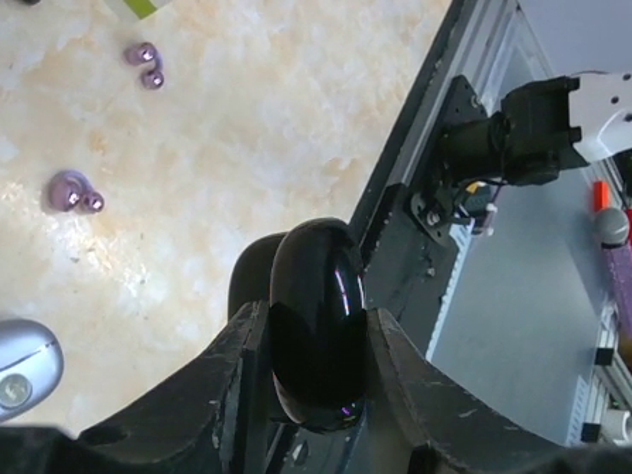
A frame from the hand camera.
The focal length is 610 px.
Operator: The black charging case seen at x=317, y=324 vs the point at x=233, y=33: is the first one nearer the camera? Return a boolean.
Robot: true
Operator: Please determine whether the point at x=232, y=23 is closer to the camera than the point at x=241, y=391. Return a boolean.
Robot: false
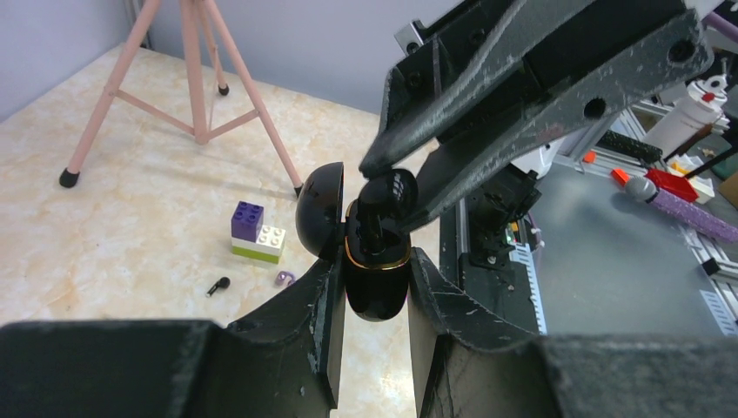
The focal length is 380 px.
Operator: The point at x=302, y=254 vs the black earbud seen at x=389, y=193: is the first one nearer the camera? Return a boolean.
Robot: false
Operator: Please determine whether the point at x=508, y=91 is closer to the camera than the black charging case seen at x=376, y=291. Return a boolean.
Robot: false
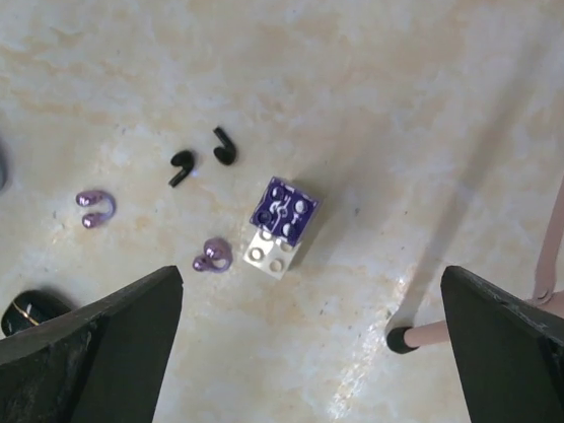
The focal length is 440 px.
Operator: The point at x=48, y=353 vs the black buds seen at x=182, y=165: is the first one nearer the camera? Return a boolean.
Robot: true
